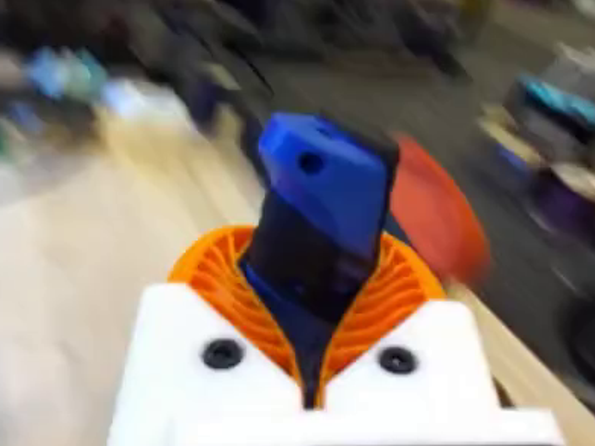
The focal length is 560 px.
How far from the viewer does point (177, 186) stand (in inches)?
30.00

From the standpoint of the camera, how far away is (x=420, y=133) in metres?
3.46

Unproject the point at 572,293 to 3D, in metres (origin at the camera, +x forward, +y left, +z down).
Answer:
(2.416, -1.193, 0.303)

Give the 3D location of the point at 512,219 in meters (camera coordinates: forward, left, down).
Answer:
(2.808, -1.084, -0.016)

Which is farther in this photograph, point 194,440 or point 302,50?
point 302,50

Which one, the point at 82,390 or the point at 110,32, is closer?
the point at 82,390

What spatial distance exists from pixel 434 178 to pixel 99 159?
1.478ft

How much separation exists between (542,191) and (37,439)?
2933 mm

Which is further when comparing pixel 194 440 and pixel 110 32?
pixel 110 32

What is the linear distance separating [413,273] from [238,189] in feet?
2.19

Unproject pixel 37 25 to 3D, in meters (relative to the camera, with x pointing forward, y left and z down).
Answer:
(2.220, 1.048, -0.798)

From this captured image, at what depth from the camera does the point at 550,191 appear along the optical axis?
289.5 cm

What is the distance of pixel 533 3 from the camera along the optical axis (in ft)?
16.04

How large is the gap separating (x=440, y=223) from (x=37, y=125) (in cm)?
55.8

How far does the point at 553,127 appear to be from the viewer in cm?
312.1

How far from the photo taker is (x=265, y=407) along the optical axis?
0.348ft

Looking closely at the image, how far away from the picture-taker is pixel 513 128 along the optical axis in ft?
10.80

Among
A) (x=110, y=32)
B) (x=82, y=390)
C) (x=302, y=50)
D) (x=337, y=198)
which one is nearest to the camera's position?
(x=337, y=198)

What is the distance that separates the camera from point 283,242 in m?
0.15

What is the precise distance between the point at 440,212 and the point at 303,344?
1.684 feet

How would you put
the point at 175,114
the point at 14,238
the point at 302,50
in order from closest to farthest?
the point at 14,238 → the point at 175,114 → the point at 302,50

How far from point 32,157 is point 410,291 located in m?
0.71

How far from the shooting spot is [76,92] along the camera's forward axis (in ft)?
2.60
